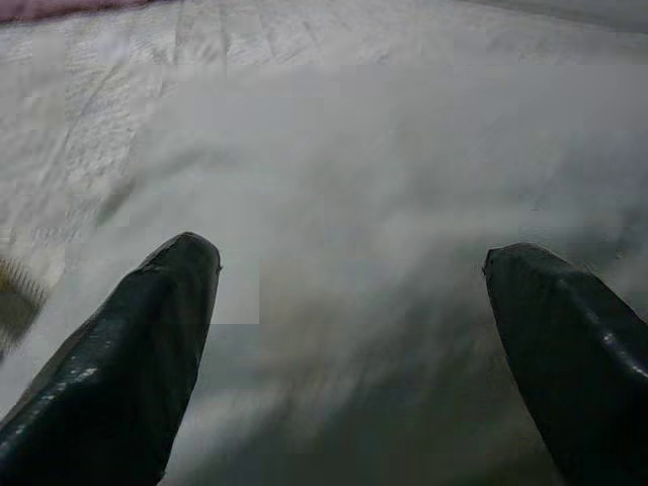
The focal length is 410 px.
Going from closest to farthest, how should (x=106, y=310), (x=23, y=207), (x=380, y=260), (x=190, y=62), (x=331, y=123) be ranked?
(x=106, y=310)
(x=380, y=260)
(x=331, y=123)
(x=23, y=207)
(x=190, y=62)

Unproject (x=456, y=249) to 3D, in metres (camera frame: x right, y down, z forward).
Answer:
(0.051, 0.005, 0.158)

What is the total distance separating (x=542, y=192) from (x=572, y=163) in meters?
0.030

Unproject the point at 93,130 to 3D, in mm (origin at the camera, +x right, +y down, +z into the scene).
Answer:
(-298, -138, 531)

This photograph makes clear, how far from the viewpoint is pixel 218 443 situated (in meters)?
0.122

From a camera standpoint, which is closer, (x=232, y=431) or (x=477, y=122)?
(x=232, y=431)

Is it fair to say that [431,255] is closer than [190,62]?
Yes

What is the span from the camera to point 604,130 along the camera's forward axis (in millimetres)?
217

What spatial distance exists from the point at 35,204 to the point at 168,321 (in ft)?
1.478

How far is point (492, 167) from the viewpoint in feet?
0.623

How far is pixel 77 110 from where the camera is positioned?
22.48 inches

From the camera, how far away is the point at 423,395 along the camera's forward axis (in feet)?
0.465

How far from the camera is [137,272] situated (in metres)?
0.075

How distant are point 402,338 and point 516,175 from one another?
3.95 inches

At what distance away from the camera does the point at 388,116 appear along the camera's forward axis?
215 millimetres

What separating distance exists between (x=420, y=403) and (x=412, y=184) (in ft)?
0.291

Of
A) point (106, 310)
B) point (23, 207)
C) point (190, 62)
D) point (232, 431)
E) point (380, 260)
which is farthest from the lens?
point (190, 62)

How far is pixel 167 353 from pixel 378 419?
9.1cm

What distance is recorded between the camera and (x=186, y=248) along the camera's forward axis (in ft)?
0.295

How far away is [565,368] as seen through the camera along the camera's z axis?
0.071 metres

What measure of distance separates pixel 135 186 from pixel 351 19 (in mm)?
764

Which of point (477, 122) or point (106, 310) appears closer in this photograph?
point (106, 310)

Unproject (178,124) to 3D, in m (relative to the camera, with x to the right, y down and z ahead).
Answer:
(-0.088, -0.068, 0.249)
